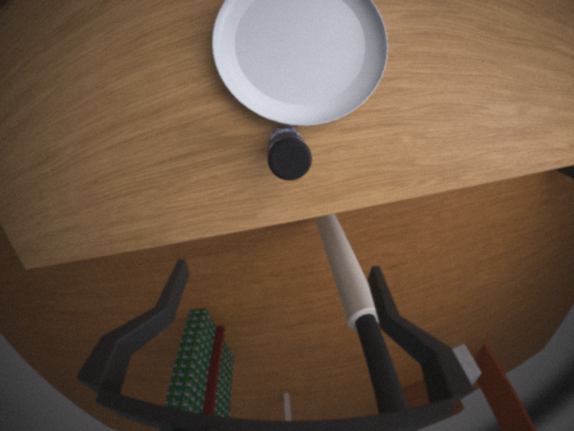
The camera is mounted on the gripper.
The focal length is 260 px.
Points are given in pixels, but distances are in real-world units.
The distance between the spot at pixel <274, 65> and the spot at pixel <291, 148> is 17.4 centimeters.
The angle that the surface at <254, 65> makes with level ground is 0°.
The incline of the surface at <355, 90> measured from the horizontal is 21°.
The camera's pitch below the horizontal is 63°.
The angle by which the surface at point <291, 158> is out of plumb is 90°.
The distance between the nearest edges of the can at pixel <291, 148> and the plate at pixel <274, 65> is 0.5 centimeters.
